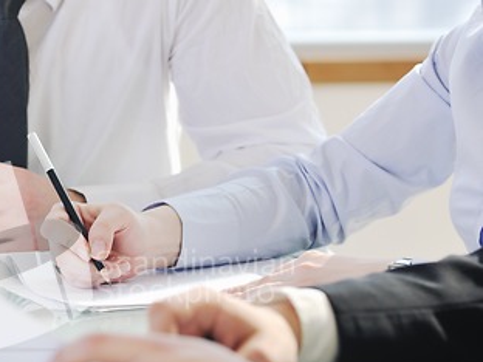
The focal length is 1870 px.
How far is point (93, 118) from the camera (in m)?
2.607
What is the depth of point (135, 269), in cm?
188.9
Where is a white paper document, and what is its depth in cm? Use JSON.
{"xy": [115, 296], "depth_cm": 176.3}
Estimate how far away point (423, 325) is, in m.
1.430
